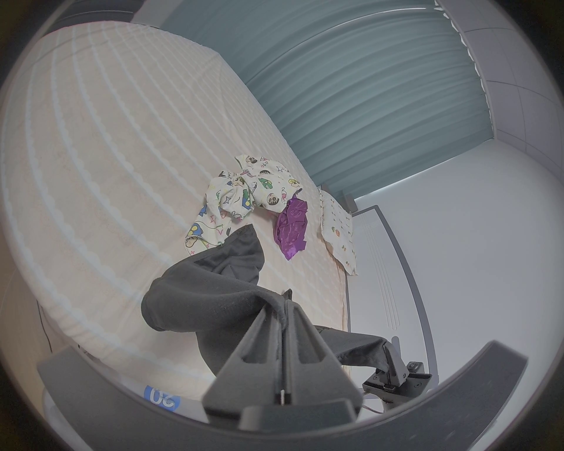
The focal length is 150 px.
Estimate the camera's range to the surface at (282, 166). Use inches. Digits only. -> 22.7
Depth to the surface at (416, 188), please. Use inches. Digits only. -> 46.8
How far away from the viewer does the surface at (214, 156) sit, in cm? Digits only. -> 40.5
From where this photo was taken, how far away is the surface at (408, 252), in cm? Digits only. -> 85.3
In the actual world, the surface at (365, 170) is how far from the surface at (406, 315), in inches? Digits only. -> 56.7
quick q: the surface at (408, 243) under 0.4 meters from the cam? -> no
